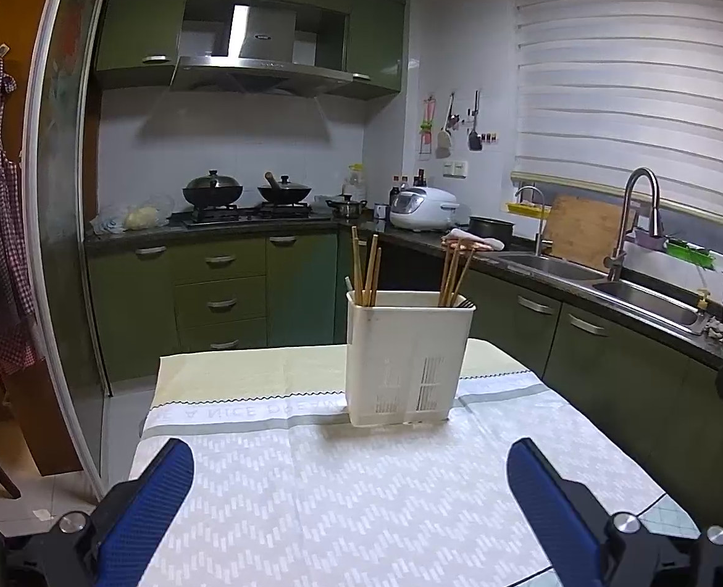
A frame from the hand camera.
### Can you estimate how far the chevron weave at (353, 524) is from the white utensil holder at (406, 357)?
Roughly 0.20 m

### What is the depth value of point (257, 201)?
Roughly 2.26 m

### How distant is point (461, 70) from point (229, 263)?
Roughly 1.65 m

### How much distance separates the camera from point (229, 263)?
Roughly 1.75 m

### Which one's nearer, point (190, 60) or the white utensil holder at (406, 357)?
The white utensil holder at (406, 357)

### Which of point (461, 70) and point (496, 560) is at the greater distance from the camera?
Point (461, 70)

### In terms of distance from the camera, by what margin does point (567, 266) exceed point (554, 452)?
Roughly 0.91 m

